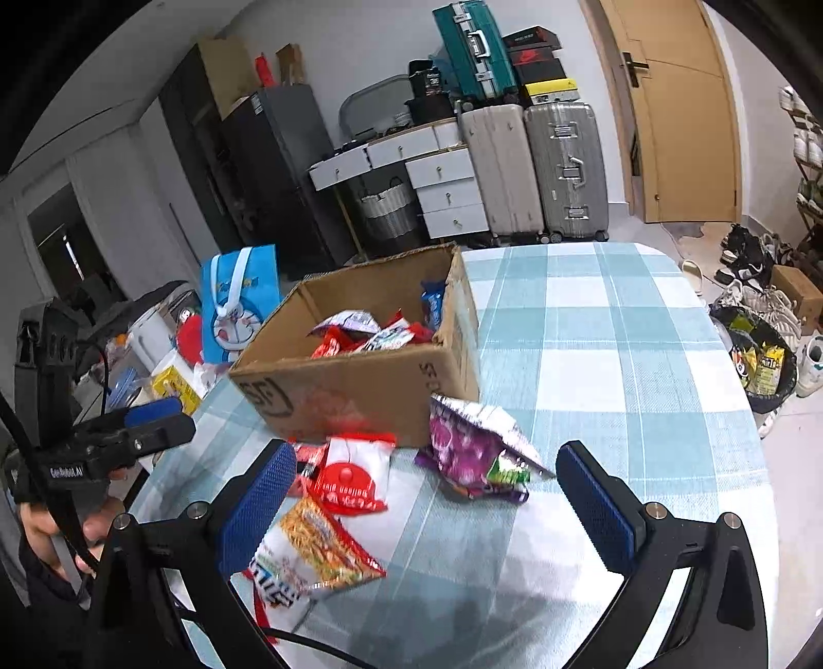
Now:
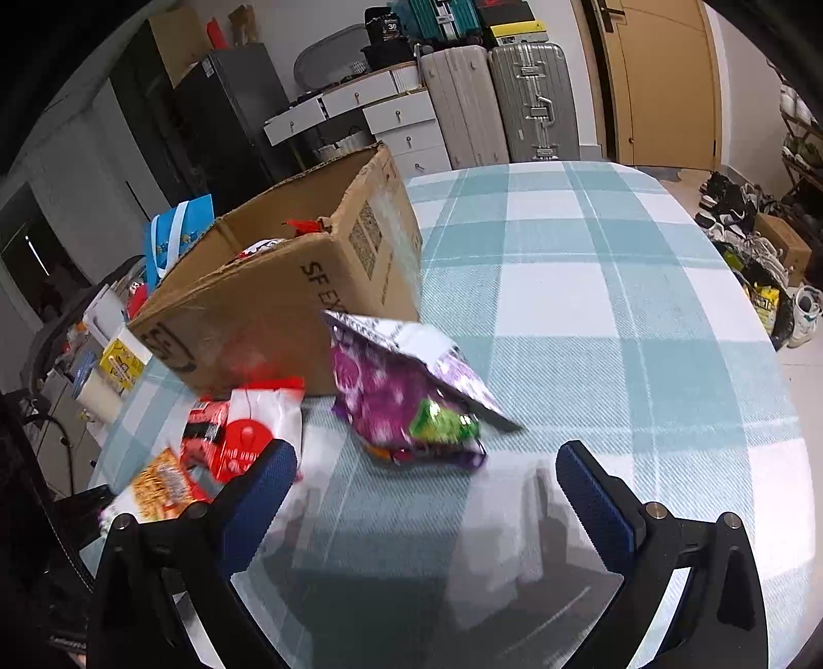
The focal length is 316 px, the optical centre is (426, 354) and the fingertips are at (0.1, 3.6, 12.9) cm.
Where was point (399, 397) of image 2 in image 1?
[479, 455]
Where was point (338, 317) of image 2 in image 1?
[440, 401]
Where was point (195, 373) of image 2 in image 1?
[289, 419]
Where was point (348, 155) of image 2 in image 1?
[421, 246]
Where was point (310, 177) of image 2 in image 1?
[389, 264]
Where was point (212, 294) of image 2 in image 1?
[333, 369]
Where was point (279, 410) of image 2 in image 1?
[375, 457]
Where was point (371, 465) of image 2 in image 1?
[444, 499]
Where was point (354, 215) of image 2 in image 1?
[451, 327]
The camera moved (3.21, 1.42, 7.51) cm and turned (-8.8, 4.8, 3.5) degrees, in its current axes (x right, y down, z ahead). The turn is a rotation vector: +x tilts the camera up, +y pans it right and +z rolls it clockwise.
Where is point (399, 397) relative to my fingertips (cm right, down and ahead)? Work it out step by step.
Match in image 1: (479, 455)
Lens distortion: too large to triangulate
Depth by eye ≈ 13.0 cm
Right of the camera = (x − centre x) × depth / focal length = (399 − 426) × 13.0 / 316 = -1.1 cm
Down from the camera = (y − centre y) × depth / focal length = (397 − 354) × 13.0 / 316 = 1.8 cm
Offset = (right, down, depth) − fingertips = (-1.1, 1.8, 13.0) − (0.1, 3.6, 12.9) = (-1.2, -1.8, 0.1) cm
Between the fingers? maybe
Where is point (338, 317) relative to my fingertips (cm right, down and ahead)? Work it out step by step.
Match in image 1: (440, 401)
Lens distortion: small
Corrected for the turn = (440, 401) rotated by (8.8, -4.8, -3.5) degrees = (415, 352)
Parallax in x = 415 − 338 = 77 px
Pixels from centre = 415 − 426 = -11 px
Depth = (focal length × move right − pixels from centre × move ahead) / parallax = (316 × 3.21 − (-11) × 7.51) / 77 = (1014.36 − (-82.61)) / 77 = 1096.97 / 77 = 14.2 cm
Right of the camera ≈ -4.1 cm
Down from the camera ≈ -1.7 cm
Offset = (right, down, depth) − fingertips = (-4.1, -1.7, 14.2) − (0.1, 3.6, 12.9) = (-4.2, -5.3, 1.3) cm
Between the fingers? no
